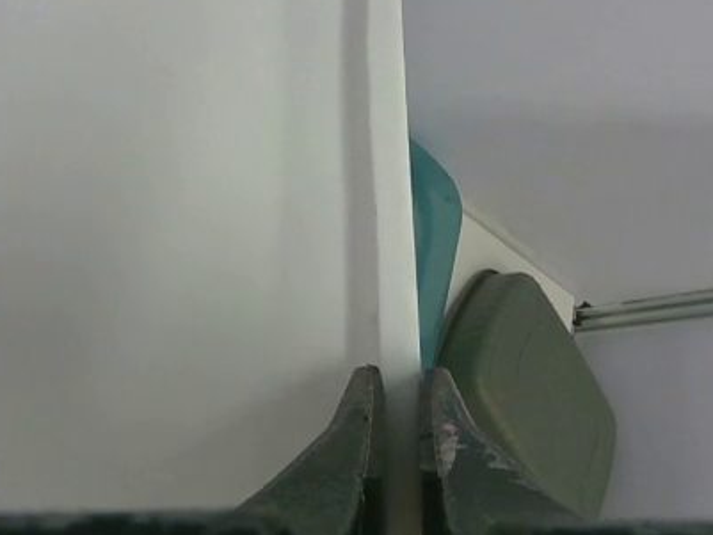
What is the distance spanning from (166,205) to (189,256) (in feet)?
0.057

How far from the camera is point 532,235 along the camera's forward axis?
0.953 m

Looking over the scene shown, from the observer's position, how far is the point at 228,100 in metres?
0.214

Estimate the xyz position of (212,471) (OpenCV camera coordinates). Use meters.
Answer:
(-0.037, 0.053, 0.183)

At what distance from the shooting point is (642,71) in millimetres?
639

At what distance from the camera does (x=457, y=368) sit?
2.564ft

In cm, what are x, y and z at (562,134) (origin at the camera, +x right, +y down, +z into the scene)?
(22.6, -14.6, 74.7)

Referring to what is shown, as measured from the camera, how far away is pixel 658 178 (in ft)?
2.549

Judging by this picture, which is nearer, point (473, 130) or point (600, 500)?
point (473, 130)

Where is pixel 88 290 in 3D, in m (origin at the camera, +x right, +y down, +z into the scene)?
(-0.075, 0.007, 0.201)

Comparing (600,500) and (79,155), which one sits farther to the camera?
(600,500)

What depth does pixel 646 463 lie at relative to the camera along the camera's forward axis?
955mm

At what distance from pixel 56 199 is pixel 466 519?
6.92 inches

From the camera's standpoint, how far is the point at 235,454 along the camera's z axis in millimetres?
183

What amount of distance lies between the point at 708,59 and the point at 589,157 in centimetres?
18.6

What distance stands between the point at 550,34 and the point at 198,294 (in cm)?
53.0

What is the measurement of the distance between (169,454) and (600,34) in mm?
567

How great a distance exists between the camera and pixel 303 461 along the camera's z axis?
9.4 centimetres

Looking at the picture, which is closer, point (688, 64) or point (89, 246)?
point (89, 246)

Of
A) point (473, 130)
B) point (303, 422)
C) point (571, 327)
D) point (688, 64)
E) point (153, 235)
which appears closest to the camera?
point (303, 422)

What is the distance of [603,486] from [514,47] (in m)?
0.606

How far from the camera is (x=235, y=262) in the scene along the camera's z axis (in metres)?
0.198

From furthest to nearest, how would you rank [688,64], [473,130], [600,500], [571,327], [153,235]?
[571,327] → [600,500] → [473,130] → [688,64] → [153,235]
